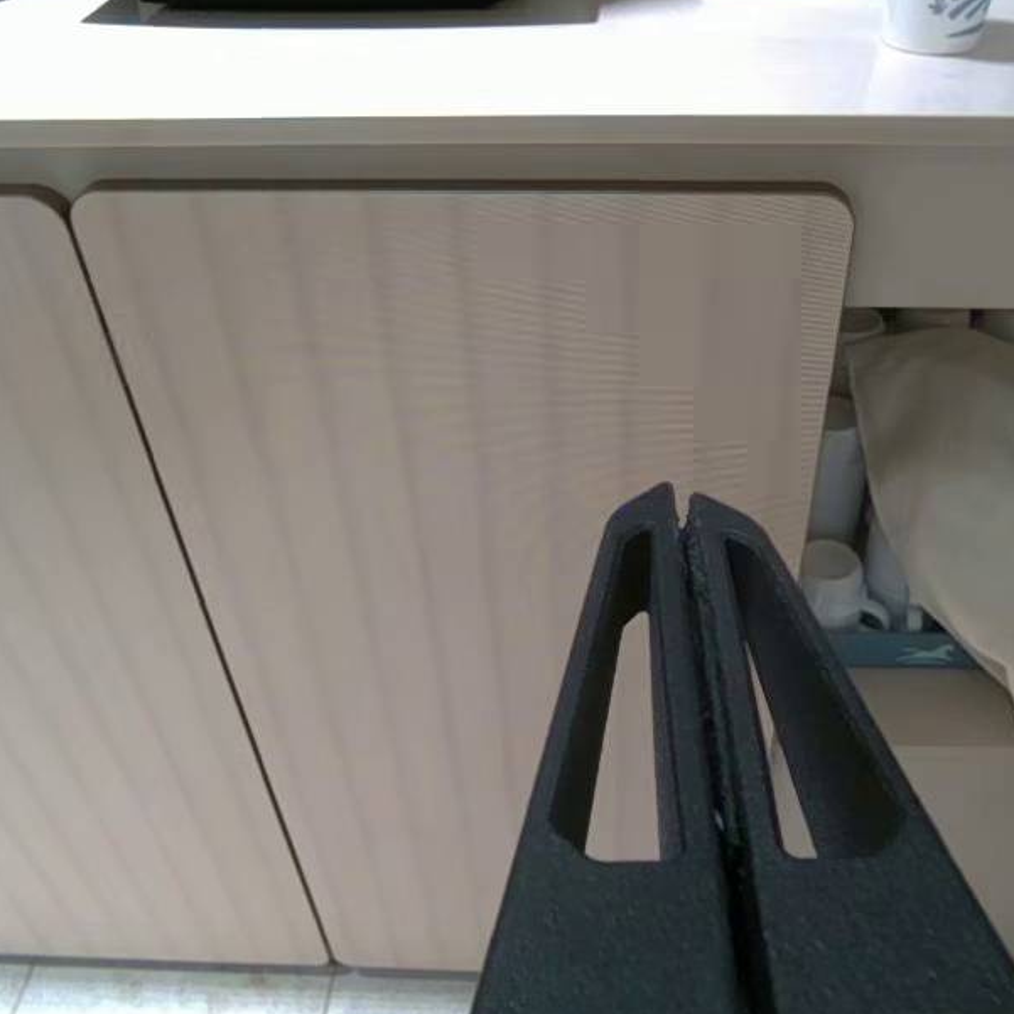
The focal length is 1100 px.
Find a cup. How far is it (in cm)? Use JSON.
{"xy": [927, 16], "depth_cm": 57.3}
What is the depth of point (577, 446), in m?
0.658
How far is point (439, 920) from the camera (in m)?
1.053
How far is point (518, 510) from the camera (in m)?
0.696
